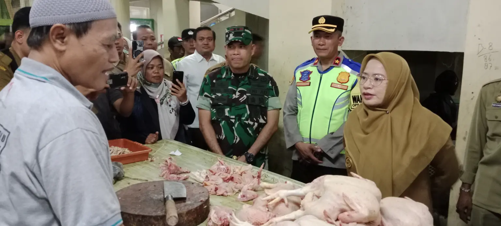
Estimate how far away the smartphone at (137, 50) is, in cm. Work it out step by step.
Edge pixels: (134, 40), (134, 58)
Real size parallel to the image plane ≈ 11.6 cm
Apparent size = 58 − 40 = 18 px
Focal length ≈ 330 px
Depth = focal length × real size / apparent size = 330 × 11.6 / 18 = 212.7 cm
